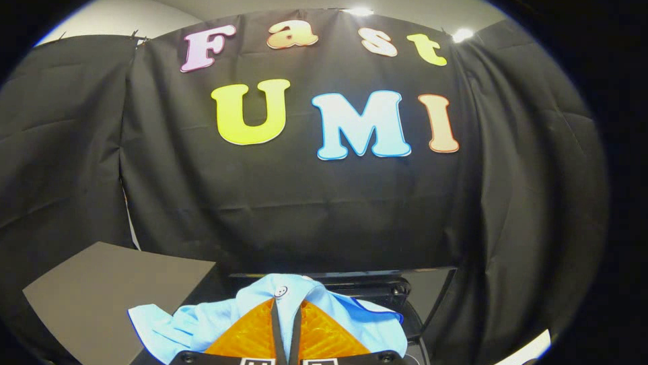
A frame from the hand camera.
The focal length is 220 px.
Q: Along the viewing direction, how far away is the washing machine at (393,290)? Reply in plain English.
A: It's about 26.8cm away.
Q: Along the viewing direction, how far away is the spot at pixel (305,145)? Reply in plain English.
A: It's about 82.9cm away.
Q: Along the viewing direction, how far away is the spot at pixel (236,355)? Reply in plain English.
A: It's about 5.6cm away.
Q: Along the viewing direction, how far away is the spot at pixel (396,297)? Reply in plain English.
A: It's about 26.9cm away.
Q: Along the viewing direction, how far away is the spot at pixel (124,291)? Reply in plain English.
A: It's about 18.1cm away.
